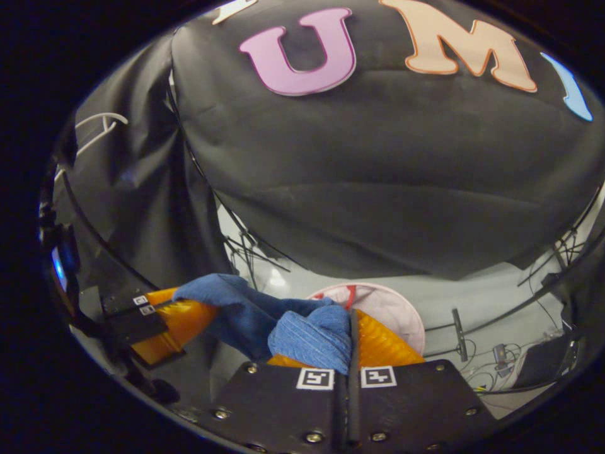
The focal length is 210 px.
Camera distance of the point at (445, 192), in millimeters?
415 mm, roughly.
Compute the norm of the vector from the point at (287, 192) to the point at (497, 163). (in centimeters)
It's about 59.9 cm.
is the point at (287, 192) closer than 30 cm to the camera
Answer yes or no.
No
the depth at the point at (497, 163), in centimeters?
Somewhere near 28.1 cm.
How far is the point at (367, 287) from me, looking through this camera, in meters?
Estimated at 0.508 m.
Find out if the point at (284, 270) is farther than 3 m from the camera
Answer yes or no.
No
